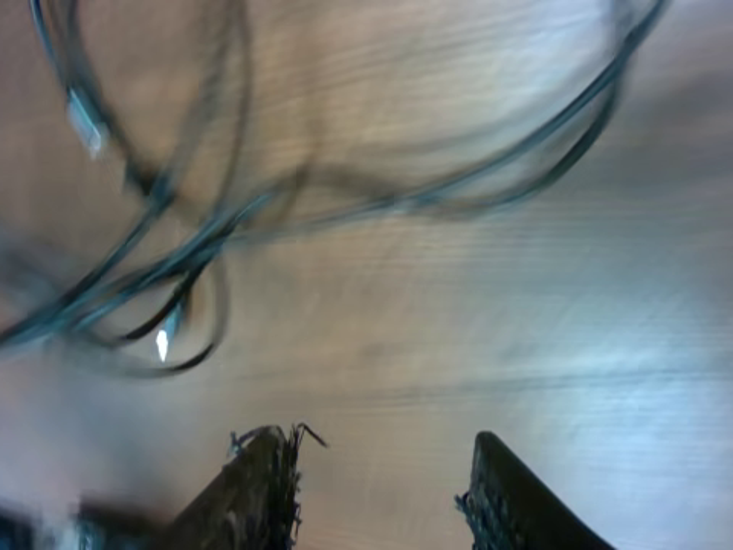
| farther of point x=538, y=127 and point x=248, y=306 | point x=248, y=306 |
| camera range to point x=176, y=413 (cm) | 39.8 |
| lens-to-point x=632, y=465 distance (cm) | 23.4 |
